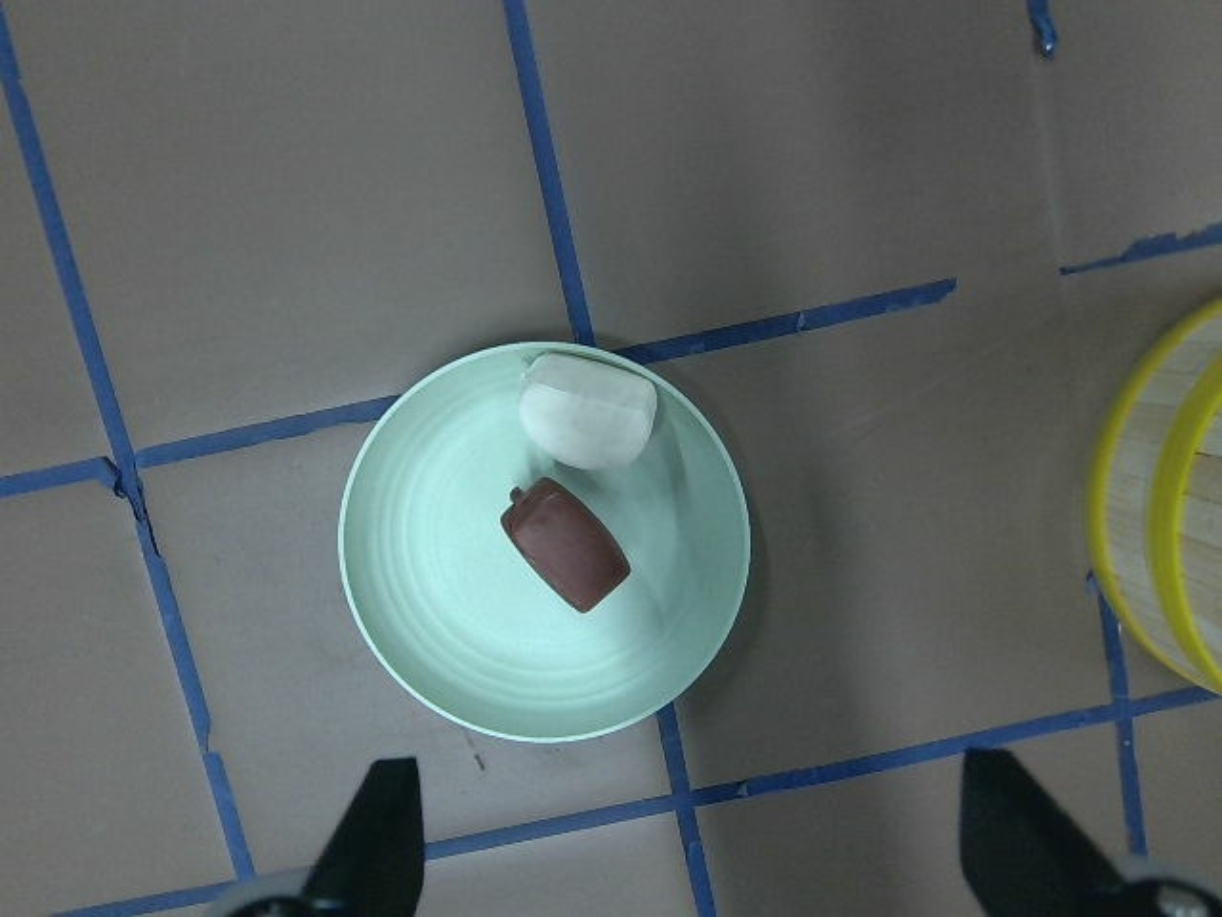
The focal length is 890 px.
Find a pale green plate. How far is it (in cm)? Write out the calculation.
Position in the image: (455, 616)
Opposite edges: (340, 542), (749, 542)
Size in pixels = 749 - 340 = 409 px
Physical size ≈ 19.9 cm
Depth = focal length × physical size / size in pixels = 890 × 19.9 / 409 = 43.3 cm
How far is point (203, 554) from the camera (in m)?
0.46
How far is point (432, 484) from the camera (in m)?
0.44
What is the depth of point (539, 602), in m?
0.46
